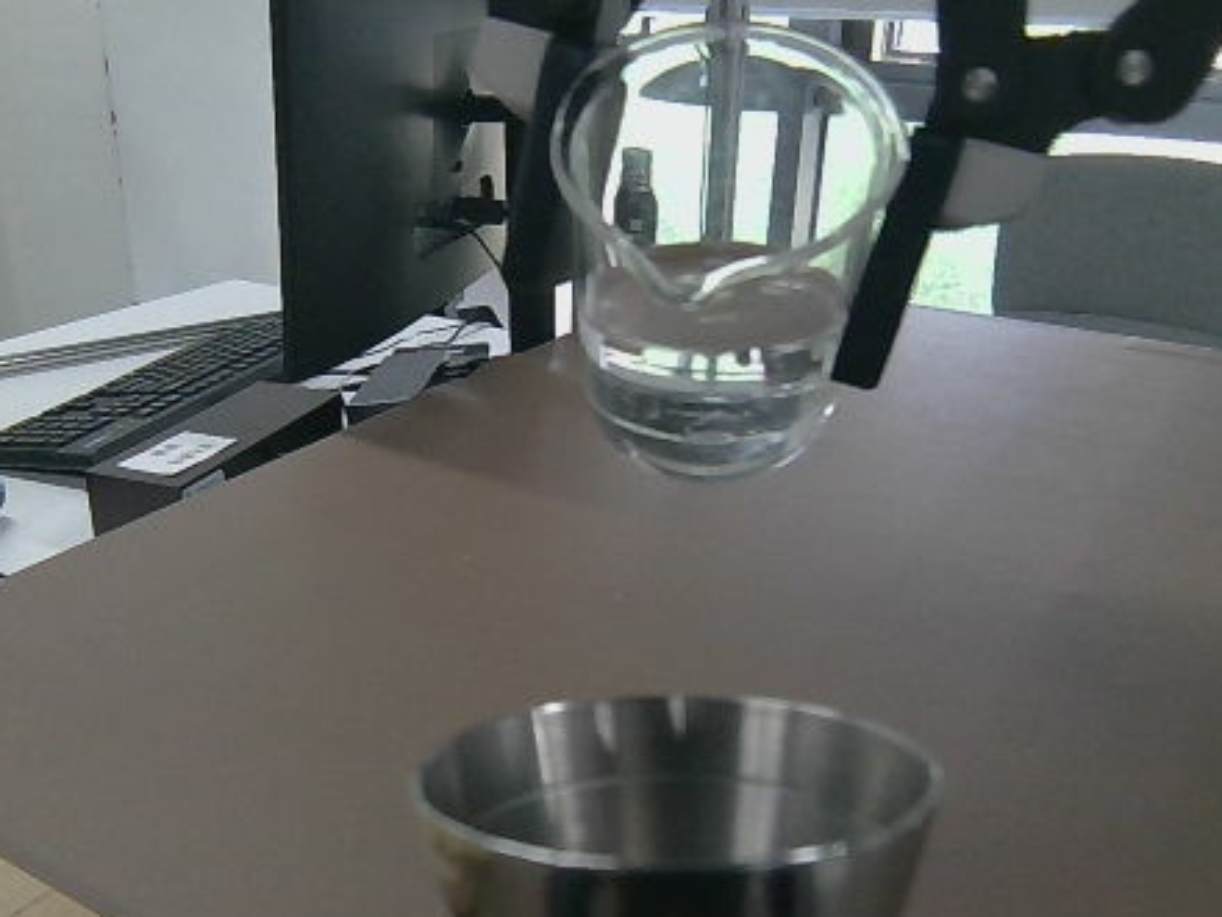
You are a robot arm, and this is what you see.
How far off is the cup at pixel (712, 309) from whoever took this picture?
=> 22.2 cm.
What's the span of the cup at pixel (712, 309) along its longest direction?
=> I'd guess 8.0 cm.
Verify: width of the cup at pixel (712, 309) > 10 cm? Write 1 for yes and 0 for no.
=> 0
